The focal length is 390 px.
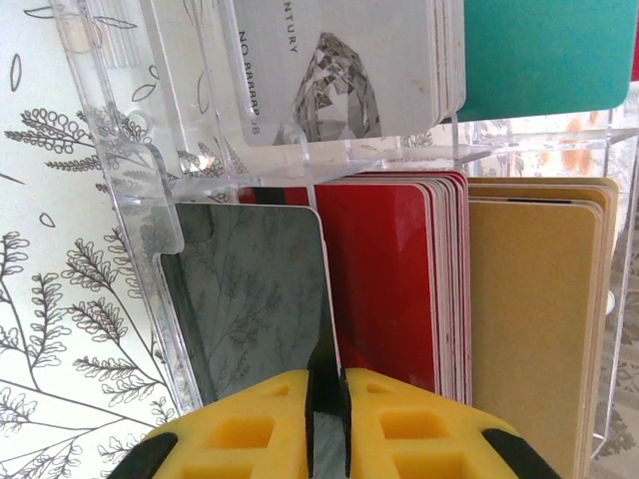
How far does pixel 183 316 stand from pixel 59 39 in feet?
0.268

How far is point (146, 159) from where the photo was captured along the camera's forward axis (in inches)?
4.48

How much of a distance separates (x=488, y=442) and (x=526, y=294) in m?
0.043

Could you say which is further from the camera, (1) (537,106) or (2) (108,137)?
(2) (108,137)

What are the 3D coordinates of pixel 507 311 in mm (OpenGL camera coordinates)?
(45, -18, -95)

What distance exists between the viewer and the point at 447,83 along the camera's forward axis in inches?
3.11

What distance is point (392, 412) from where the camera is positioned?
0.232ft

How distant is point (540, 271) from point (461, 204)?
0.025 metres

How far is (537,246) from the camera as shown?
0.086 m

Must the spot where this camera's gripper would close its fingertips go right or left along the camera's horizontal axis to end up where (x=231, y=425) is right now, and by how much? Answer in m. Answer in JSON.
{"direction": "left", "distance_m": 0.018}

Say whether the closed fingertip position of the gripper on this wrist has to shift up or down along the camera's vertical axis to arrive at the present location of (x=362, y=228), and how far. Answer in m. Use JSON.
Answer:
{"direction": "up", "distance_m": 0.038}

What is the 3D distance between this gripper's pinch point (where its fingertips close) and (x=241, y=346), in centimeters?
2.9

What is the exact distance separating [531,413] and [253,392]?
0.245ft

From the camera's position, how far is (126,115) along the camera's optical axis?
109 millimetres

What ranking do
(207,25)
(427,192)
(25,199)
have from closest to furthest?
(427,192)
(25,199)
(207,25)

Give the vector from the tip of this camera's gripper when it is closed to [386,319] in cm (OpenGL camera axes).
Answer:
(1.3, 1.7, 0.4)

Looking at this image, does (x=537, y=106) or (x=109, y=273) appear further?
(x=109, y=273)

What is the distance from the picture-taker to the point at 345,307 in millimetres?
95

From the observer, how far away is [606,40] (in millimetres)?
76

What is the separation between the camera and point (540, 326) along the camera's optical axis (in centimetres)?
9.1

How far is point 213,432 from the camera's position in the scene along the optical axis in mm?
66

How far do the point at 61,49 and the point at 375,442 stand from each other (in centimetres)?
11.5

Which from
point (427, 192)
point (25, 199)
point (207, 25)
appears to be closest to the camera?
point (427, 192)

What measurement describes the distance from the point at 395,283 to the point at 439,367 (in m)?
0.022

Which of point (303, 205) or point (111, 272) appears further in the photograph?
point (111, 272)

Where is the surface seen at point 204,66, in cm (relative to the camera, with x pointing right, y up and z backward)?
(-3.7, 5.4, -12.0)

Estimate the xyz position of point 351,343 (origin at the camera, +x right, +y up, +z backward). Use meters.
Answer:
(0.007, -0.026, -0.098)
